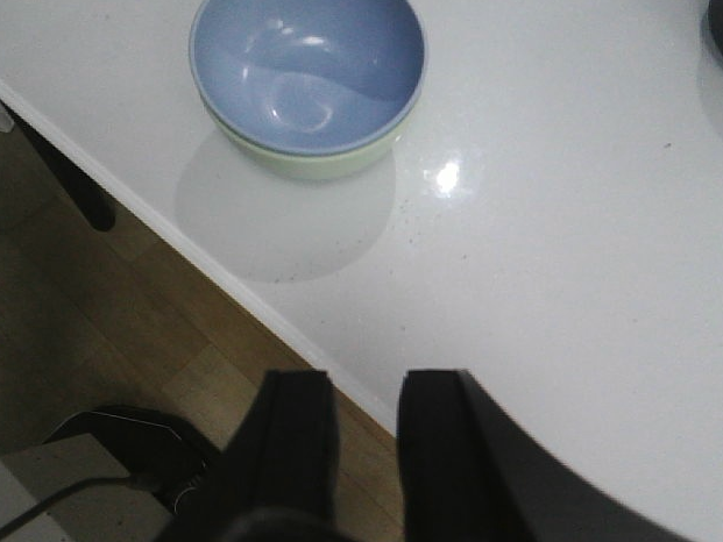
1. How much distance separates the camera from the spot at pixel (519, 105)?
approx. 40.3 centimeters
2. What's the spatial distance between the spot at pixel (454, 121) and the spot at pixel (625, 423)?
approx. 21.8 centimeters
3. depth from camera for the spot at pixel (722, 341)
approx. 33.8 centimeters
